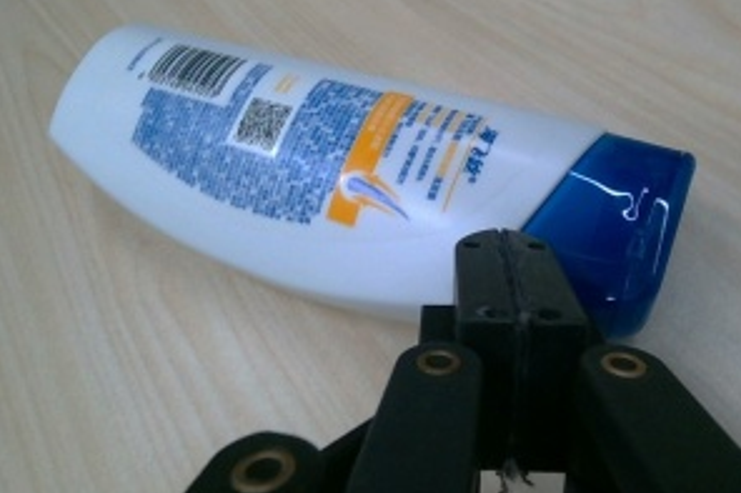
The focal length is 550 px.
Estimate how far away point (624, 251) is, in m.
0.091
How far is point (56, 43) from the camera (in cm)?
21.9
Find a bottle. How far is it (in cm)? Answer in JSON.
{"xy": [319, 171], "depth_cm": 12.6}
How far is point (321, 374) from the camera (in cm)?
13.9
